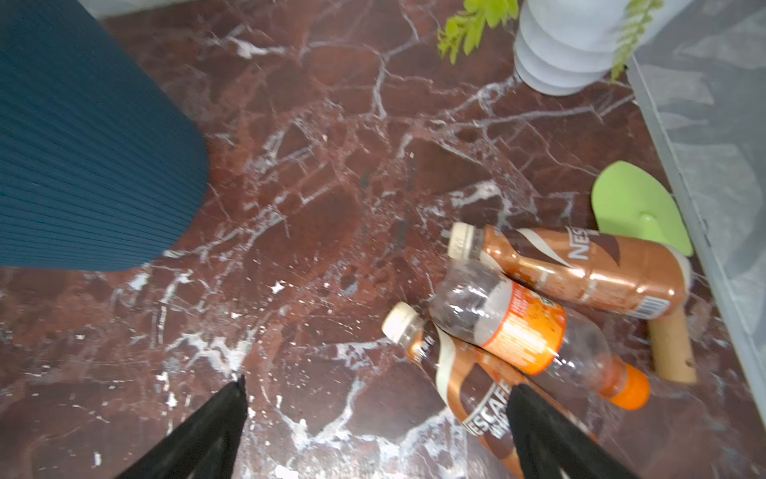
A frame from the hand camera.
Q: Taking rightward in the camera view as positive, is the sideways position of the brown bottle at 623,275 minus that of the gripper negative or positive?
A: positive
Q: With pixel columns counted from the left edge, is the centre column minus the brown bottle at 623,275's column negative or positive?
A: negative
